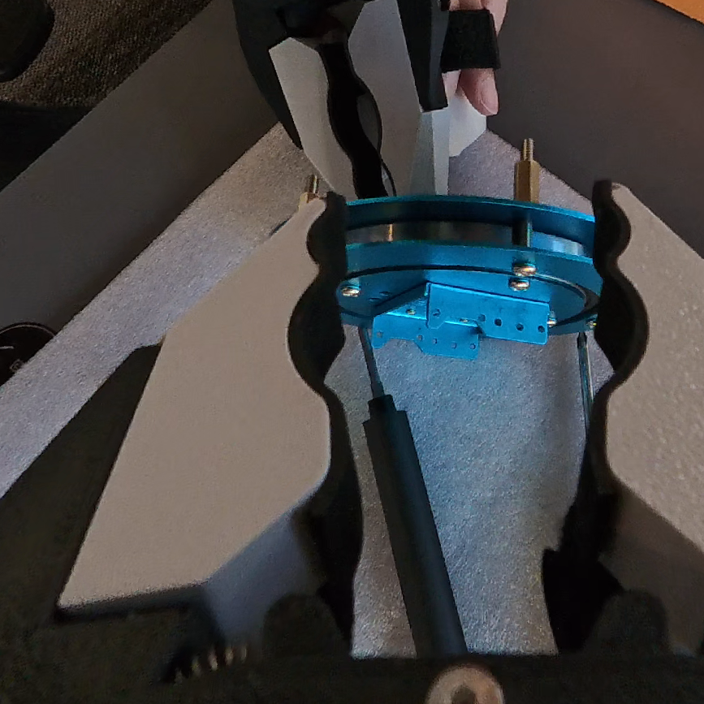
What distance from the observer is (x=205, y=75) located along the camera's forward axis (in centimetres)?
30.7

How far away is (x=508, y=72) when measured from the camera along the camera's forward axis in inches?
11.36

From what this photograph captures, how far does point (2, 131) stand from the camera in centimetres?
47.3

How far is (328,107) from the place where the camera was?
0.242 m

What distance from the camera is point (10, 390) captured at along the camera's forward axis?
0.926 ft

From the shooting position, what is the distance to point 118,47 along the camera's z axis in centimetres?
118.9

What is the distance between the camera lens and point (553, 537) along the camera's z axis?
24.5 cm
